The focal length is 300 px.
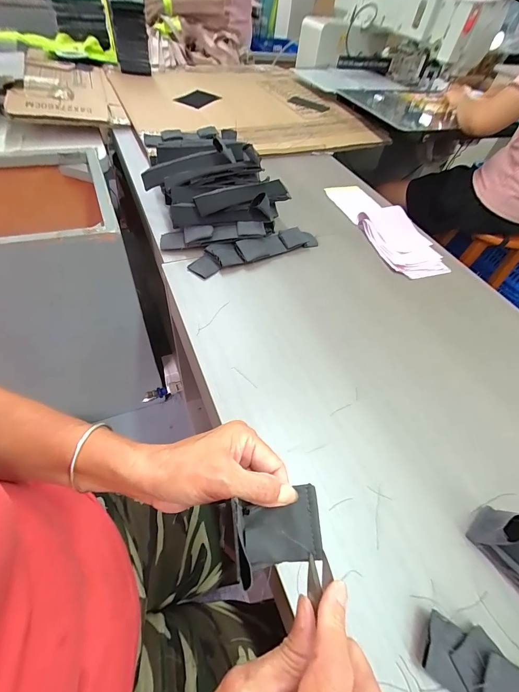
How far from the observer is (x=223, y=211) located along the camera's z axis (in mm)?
568

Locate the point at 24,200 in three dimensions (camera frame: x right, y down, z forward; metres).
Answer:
(-0.667, -0.410, 0.830)

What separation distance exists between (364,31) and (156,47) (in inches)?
33.49

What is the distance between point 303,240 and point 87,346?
0.595m

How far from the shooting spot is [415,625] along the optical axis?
28.3 centimetres

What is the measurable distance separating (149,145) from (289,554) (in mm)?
956

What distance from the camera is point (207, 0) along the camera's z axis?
1.265 m

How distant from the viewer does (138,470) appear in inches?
8.20

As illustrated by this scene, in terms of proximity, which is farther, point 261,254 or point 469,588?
point 261,254

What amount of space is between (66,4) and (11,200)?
1062 millimetres

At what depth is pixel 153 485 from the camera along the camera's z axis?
0.203 metres

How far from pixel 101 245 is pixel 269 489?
59.6 centimetres

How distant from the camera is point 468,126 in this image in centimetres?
85.1

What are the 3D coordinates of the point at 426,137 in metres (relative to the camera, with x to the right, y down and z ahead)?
(0.499, -0.623, 0.928)

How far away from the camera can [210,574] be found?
16.79 inches

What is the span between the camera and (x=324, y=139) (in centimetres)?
95.9

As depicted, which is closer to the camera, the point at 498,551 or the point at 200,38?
the point at 498,551

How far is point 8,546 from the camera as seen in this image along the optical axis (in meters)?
0.185

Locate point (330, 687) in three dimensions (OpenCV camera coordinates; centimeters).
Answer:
(3.2, 15.5, 13.6)

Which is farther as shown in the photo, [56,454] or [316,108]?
[316,108]

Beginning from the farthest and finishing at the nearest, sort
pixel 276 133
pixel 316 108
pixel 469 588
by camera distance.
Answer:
pixel 316 108 → pixel 276 133 → pixel 469 588

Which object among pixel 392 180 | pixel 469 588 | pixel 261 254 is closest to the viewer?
pixel 469 588

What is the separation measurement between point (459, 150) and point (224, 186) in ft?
4.826
